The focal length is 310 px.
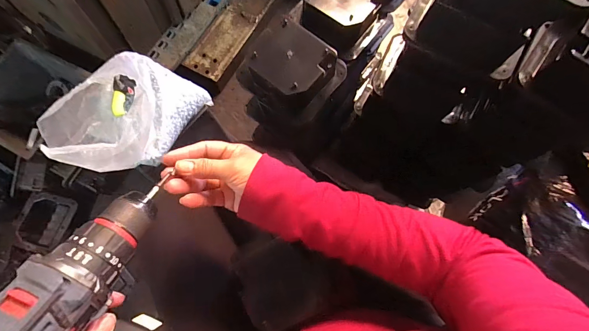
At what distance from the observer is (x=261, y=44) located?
18.61 inches

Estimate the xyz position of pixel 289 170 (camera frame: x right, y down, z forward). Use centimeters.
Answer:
(-0.5, 0.6, 33.8)

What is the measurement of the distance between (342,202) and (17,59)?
3.017 ft

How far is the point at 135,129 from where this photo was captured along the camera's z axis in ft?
1.71

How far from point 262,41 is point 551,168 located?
69.9 centimetres

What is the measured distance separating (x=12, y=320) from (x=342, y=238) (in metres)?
0.26

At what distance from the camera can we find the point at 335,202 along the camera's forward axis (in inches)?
12.85

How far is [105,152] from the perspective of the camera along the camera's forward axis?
538mm

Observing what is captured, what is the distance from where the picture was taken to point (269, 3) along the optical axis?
103.1 cm

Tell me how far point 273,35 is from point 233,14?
2.085 feet

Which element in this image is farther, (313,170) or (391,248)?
(313,170)

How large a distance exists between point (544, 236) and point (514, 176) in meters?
0.26

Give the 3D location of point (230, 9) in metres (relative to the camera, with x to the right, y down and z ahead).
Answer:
(-0.208, -0.509, 1.020)

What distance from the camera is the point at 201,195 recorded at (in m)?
0.33

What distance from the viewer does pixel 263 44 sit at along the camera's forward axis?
473 mm

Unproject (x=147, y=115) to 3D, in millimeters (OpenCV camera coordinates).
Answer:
(-264, -91, 563)

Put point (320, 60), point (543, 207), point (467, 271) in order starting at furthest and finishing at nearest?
point (543, 207), point (320, 60), point (467, 271)

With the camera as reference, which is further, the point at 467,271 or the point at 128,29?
the point at 128,29

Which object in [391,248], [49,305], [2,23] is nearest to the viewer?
[49,305]

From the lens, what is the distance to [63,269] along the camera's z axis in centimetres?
21.7

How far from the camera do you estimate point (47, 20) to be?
0.79 meters

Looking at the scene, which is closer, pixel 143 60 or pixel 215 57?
pixel 143 60

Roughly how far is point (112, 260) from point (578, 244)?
77.3cm
